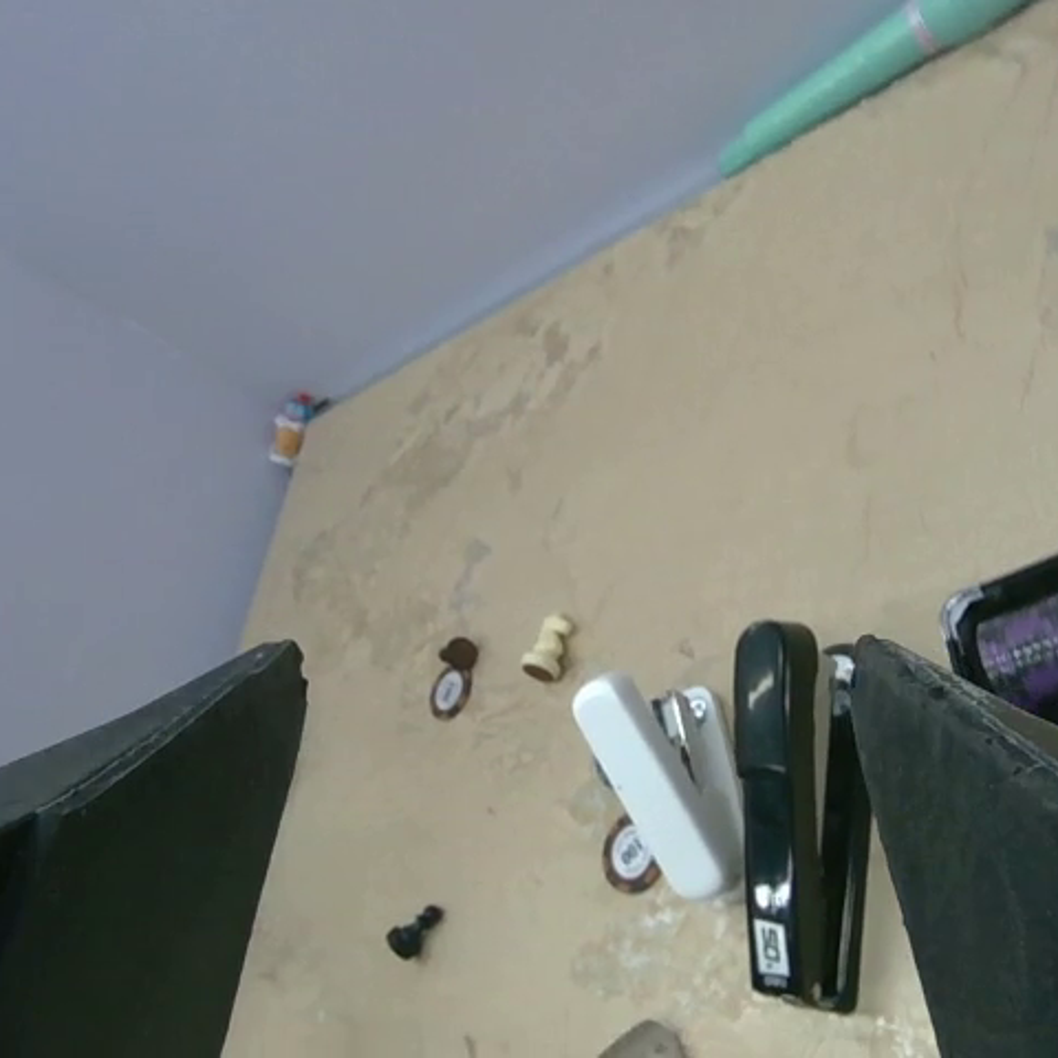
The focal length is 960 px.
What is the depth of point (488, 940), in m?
0.523
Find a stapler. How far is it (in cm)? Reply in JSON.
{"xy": [655, 737], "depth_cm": 41.4}
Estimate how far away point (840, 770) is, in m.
0.398
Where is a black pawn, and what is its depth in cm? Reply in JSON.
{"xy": [408, 935], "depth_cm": 55.1}
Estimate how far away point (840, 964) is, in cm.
36.8
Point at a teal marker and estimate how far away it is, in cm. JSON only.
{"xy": [851, 87], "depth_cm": 60.1}
